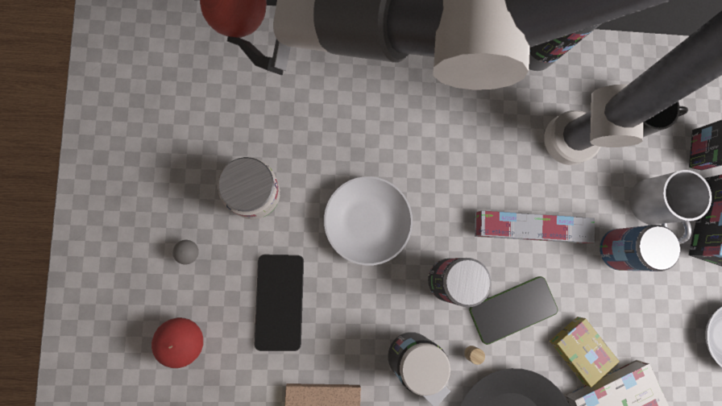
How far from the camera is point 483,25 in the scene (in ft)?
1.162

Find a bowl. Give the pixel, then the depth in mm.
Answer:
(368,221), 857 mm

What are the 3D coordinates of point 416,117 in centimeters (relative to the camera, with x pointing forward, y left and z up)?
(89.2, -9.8, 15.2)

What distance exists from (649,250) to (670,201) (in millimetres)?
187

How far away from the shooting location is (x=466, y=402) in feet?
2.694

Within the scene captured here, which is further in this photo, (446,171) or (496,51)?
(446,171)

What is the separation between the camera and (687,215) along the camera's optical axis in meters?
0.860

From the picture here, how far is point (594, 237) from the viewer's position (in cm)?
86.3

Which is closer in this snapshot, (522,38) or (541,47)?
(522,38)

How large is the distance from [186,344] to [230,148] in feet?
1.058

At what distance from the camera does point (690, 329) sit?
2.937 feet

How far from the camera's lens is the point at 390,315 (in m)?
0.846

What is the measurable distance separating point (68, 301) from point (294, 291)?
357 millimetres

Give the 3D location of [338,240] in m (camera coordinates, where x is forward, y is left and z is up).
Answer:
(0.835, 0.038, -0.062)

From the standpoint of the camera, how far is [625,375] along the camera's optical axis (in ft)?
2.748

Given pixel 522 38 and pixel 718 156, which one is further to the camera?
pixel 718 156

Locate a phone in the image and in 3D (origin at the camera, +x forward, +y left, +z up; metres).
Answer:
(513, 310), at (0.859, -0.261, -0.184)

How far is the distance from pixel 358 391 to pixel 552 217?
17.16 inches

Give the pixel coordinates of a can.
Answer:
(460, 281)

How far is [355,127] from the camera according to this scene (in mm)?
879
